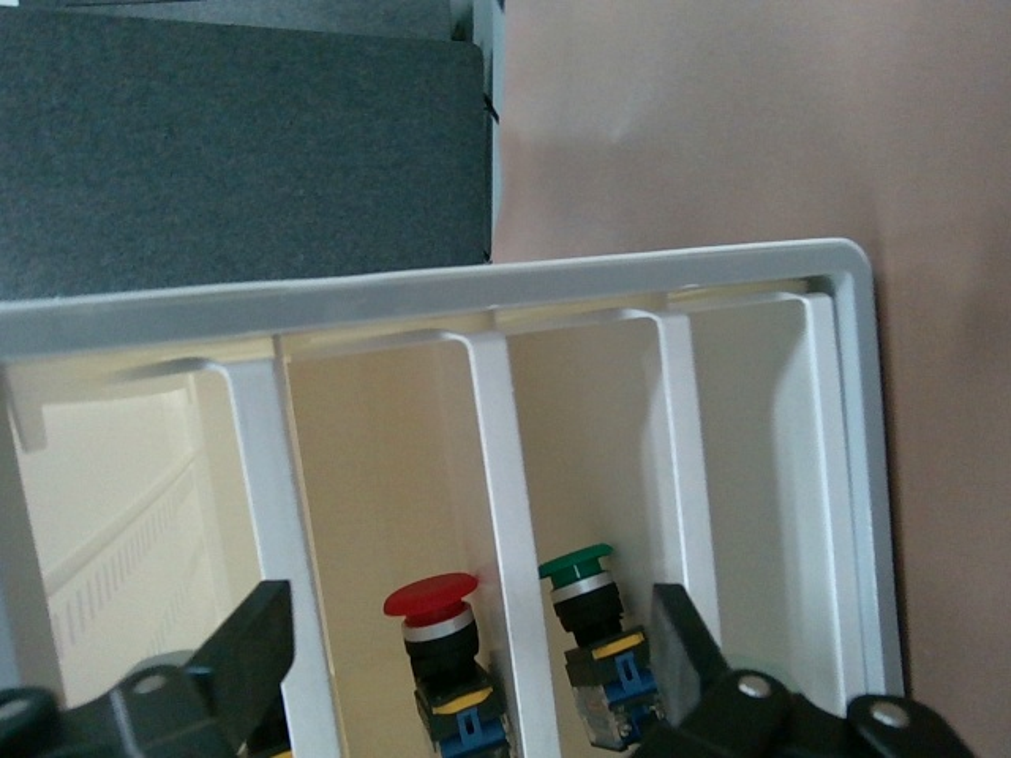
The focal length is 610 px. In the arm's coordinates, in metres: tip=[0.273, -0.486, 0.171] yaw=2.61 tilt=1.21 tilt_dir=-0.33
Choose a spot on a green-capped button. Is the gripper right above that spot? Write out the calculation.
Green-capped button: at (577, 567)
Going straight down, the gripper lands at: (928, 497)
Error right in the picture ≈ -0.073 m
Error up in the picture ≈ -0.045 m
Picture right, in the arm's axes = (cos(yaw), sin(yaw)) = (cos(2.61), sin(2.61)) = (-0.862, 0.507)
Picture up, in the arm's axes = (-sin(yaw), cos(yaw)) = (-0.507, -0.862)
Move = error right × picture right + error up × picture up = -0.073 × (-0.862, 0.507) + (-0.045) × (-0.507, -0.862) = (0.086, 0.002) m
New position = tip + move = (0.273, -0.486) + (0.086, 0.002) = (0.359, -0.484) m
Distance to move = √(0.086² + 0.002²) = 0.086 m
Lined up (within 0.02 m)? 0.086 ≥ 0.02, so no
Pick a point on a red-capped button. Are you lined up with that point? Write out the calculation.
Red-capped button: at (432, 608)
Going straight down, the gripper lands at: (928, 497)
Error right in the picture ≈ -0.064 m
Error up in the picture ≈ -0.041 m
Picture right, in the arm's axes = (cos(yaw), sin(yaw)) = (cos(2.61), sin(2.61)) = (-0.862, 0.507)
Picture up, in the arm's axes = (-sin(yaw), cos(yaw)) = (-0.507, -0.862)
Move = error right × picture right + error up × picture up = -0.064 × (-0.862, 0.507) + (-0.041) × (-0.507, -0.862) = (0.076, 0.003) m
New position = tip + move = (0.273, -0.486) + (0.076, 0.003) = (0.349, -0.483) m
Distance to move = √(0.076² + 0.003²) = 0.076 m
Lined up (within 0.02 m)? 0.076 ≥ 0.02, so no
